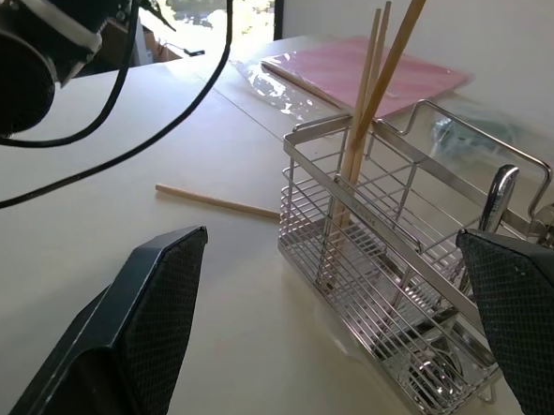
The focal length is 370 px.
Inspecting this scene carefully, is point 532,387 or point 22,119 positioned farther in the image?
point 22,119

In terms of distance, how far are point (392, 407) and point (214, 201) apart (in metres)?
0.28

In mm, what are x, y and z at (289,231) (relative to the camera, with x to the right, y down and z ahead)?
(13, 25, 386)

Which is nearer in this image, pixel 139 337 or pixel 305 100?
pixel 139 337

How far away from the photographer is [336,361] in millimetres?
305

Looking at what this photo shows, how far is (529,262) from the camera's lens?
0.07 m

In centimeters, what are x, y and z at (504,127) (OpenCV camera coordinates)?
(37.3, -13.1, 60.2)

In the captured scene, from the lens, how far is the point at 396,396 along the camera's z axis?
28.3 cm

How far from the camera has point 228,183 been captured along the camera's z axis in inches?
18.91

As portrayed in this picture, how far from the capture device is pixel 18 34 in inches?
8.40

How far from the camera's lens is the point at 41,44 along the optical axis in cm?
22.2

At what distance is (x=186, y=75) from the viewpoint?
0.72 meters

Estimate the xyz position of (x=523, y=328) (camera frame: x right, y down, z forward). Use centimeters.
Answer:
(4.9, 2.4, 7.2)

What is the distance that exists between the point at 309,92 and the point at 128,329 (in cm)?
69.2

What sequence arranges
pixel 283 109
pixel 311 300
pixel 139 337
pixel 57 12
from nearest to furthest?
pixel 139 337
pixel 57 12
pixel 311 300
pixel 283 109

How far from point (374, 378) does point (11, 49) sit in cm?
33.4

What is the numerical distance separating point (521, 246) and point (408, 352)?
9.16 inches

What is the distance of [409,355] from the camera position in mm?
281

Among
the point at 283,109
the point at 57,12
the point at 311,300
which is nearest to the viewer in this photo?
the point at 57,12

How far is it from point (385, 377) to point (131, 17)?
32.7 cm

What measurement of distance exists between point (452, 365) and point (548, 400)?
229 mm

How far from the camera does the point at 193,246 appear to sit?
9.3cm
